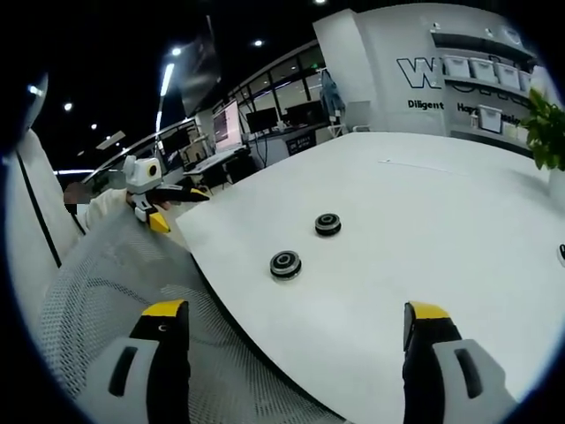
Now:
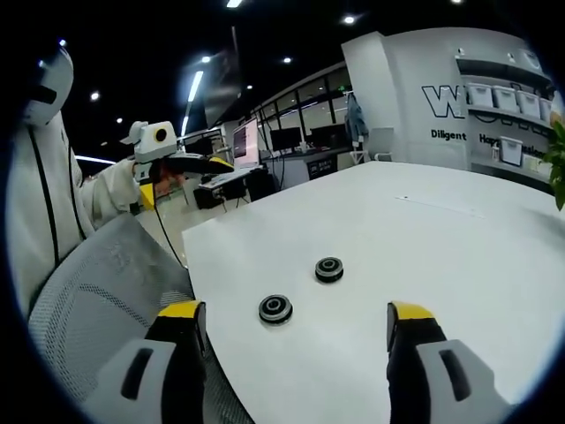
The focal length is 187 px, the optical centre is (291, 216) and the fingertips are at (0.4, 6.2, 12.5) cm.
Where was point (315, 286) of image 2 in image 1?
[317, 240]
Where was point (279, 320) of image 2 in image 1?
[290, 273]
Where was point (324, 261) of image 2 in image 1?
[322, 216]
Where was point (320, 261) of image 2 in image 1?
[319, 217]
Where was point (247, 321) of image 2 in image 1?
[259, 279]
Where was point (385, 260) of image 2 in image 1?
[377, 213]
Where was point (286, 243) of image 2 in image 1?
[282, 209]
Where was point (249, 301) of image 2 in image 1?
[258, 261]
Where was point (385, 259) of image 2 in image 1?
[377, 213]
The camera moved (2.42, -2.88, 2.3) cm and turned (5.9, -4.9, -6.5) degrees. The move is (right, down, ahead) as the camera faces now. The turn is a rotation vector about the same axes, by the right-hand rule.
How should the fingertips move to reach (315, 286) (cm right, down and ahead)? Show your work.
In image 1: (317, 240)
Lens distortion: too large to triangulate
Depth by eye ≈ 26.2 cm
Right of the camera ≈ 3.6 cm
Down from the camera ≈ 10.3 cm
From the fingertips = (right, down, depth) - fingertips = (3.6, 10.3, 26.2) - (0.4, 6.2, 12.5) = (3.2, 4.1, 13.7) cm
Is that point where the fingertips would close? no
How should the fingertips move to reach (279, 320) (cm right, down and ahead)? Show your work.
In image 1: (290, 273)
Lens distortion: too large to triangulate
Depth by eye ≈ 20.3 cm
Right of the camera ≈ -1.4 cm
Down from the camera ≈ 12.6 cm
From the fingertips = (right, down, depth) - fingertips = (-1.4, 12.6, 20.3) - (0.4, 6.2, 12.5) = (-1.8, 6.4, 7.8) cm
Is that point where the fingertips would close? no
